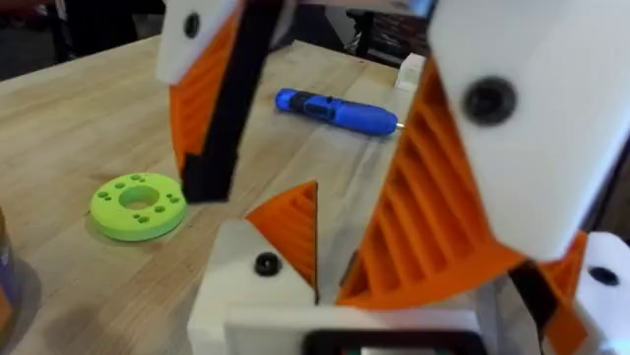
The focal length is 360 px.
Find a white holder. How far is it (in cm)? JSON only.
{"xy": [409, 74], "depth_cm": 80.6}
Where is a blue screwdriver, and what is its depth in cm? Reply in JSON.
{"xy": [335, 108], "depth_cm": 59.4}
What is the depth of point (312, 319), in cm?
8.3
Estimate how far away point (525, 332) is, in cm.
34.2
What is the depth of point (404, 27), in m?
1.708
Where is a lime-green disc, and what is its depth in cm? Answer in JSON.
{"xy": [138, 205], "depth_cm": 38.7}
